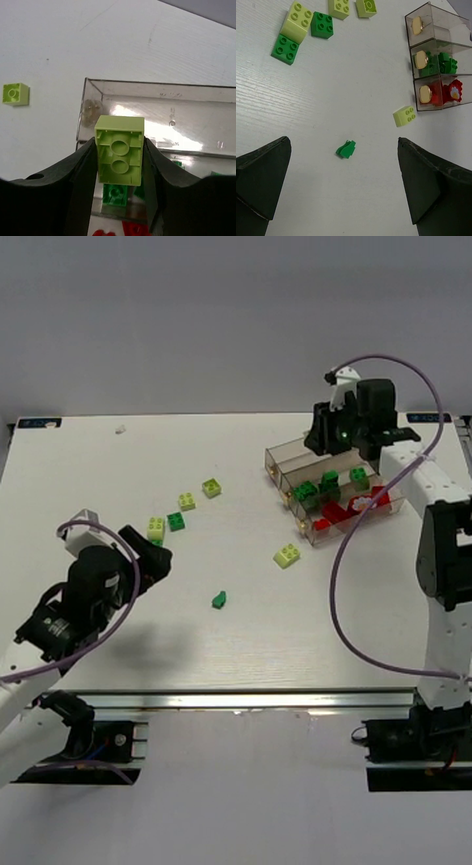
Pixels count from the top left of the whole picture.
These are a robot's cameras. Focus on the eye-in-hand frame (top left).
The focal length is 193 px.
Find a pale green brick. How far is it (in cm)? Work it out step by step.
Pixel: (119, 142)
Edge pixels: (116, 184), (120, 116)
Size in pixels = √((120 - 116)² + (184 - 116)²) = 68 px
True size ≈ 5.0 cm
Depth = focal length · true size / size in pixels = 193 · 5.0 / 68 = 14.2 cm
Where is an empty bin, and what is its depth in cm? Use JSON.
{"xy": [207, 118], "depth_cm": 27.0}
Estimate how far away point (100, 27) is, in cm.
31.7
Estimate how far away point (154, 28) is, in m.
0.302
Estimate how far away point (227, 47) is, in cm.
28.0
